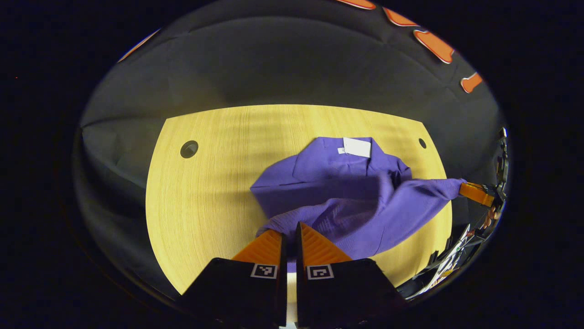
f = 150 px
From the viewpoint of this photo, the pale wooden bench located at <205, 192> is 291 millimetres away.
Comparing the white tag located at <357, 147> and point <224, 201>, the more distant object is the white tag located at <357, 147>.
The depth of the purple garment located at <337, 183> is 320 millimetres.
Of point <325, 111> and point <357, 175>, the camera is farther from point <325, 111>.
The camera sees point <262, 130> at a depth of 353 millimetres.
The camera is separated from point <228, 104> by 348 millimetres.
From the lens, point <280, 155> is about 338 millimetres away.
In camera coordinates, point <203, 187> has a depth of 293 millimetres.
